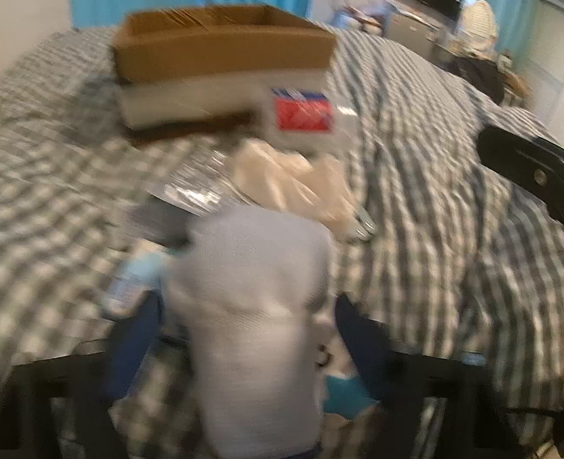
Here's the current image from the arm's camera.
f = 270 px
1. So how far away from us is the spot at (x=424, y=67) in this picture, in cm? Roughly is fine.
Seen from the camera, the spot at (x=424, y=67) lies at a depth of 45cm.
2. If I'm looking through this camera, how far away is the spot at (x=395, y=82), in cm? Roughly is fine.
Measured from the camera, the spot at (x=395, y=82) is 35cm away.
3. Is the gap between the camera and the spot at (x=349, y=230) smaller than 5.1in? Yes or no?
No
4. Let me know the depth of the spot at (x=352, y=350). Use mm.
From the lens, the spot at (x=352, y=350) is about 88mm away.
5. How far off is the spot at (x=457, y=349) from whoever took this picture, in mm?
Seen from the camera, the spot at (x=457, y=349) lies at a depth of 144mm.
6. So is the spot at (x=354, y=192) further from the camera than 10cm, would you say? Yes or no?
Yes
